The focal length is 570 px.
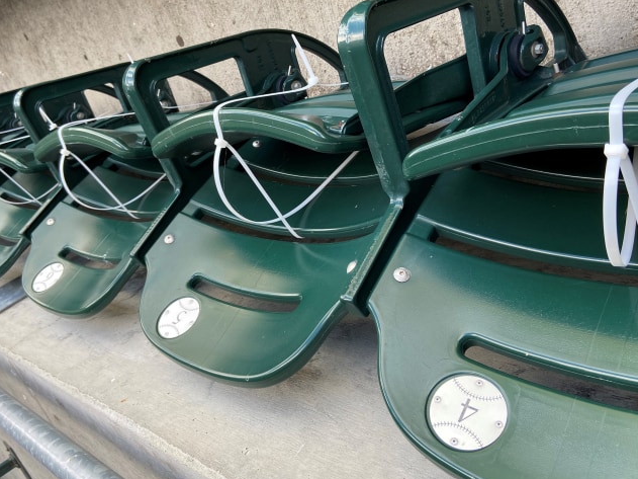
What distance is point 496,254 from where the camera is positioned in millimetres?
1155

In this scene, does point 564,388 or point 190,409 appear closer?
point 564,388

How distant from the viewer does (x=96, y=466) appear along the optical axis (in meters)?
1.24

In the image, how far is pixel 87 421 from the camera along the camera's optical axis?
1.35 metres

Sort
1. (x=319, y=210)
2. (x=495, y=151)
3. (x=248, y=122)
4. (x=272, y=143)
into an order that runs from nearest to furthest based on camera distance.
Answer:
1. (x=495, y=151)
2. (x=248, y=122)
3. (x=319, y=210)
4. (x=272, y=143)

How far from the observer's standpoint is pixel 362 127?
1.01 m

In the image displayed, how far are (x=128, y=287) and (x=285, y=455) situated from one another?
3.11ft

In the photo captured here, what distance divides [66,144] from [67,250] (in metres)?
0.35

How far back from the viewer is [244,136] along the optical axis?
45.7 inches

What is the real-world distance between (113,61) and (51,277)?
175 cm

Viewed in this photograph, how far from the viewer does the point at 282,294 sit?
1099 millimetres

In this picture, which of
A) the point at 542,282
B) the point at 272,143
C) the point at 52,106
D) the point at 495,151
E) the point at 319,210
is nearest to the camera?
the point at 495,151

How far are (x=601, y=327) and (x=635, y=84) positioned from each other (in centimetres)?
30

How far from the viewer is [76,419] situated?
1.43 meters

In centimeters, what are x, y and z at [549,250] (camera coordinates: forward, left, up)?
(82, -33, -2)

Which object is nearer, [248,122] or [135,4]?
[248,122]

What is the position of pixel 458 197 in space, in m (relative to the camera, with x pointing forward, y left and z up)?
(0.96, -0.24, 0.07)

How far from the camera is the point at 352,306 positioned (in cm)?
93

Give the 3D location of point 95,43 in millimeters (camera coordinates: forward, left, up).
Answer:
(3036, 1190, 1045)

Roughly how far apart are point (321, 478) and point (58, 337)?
3.38 ft

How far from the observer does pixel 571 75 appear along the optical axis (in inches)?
42.9

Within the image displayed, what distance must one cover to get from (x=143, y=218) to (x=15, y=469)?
289 centimetres

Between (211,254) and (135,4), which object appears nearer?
(211,254)
